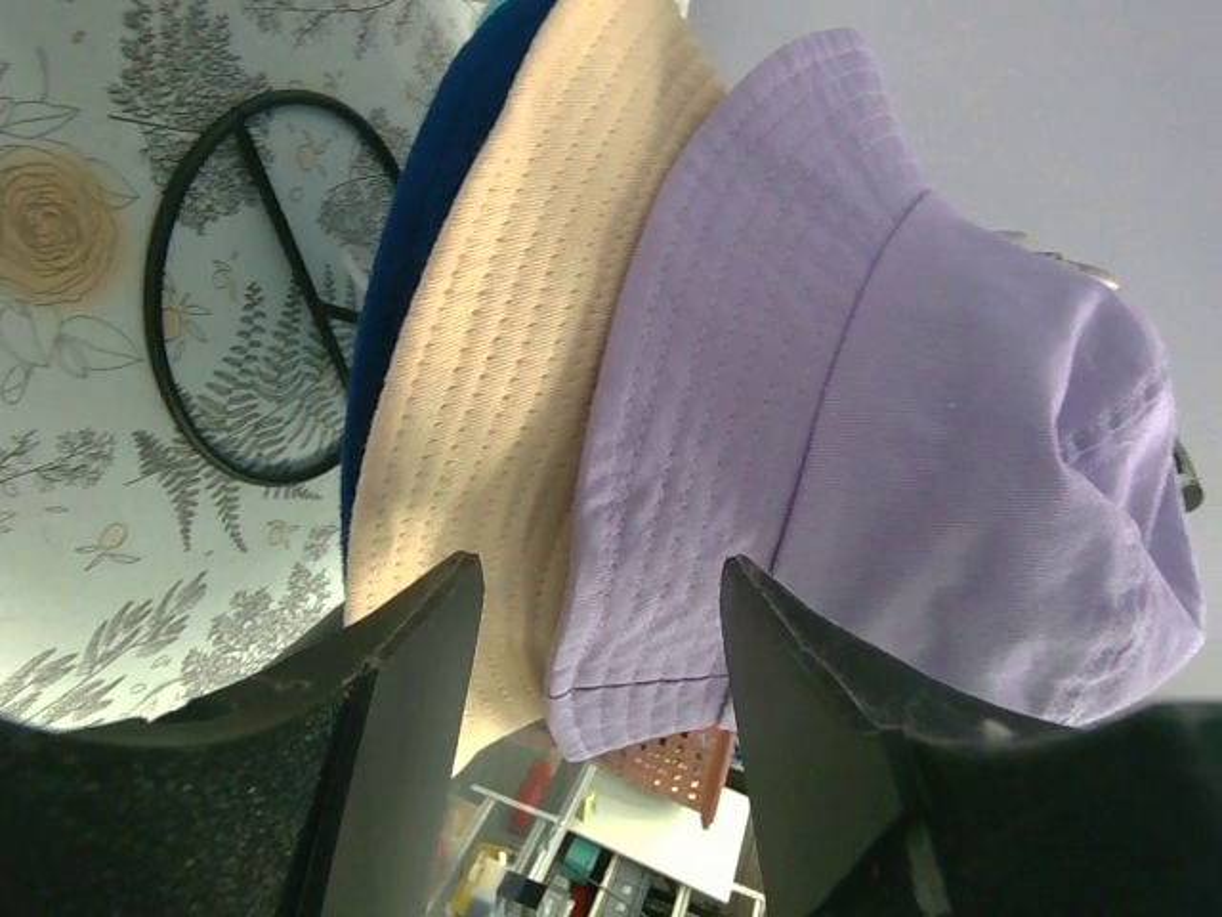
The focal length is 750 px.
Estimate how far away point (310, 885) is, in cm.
7.0
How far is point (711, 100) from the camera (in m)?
0.184
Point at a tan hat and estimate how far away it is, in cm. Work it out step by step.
Position in the image: (472, 453)
Edges: (399, 338), (590, 393)
Size in the image = sqrt((590 - 399)^2 + (393 - 338)^2) = 199 px
True size: about 4.3 cm
Depth = focal length * true size / size in the image = 750 * 4.3 / 199 = 16.2 cm
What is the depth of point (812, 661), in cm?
8.9
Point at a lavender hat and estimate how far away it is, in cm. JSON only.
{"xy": [863, 396], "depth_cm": 17.6}
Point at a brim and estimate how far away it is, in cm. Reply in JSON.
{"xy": [791, 190], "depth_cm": 17.8}
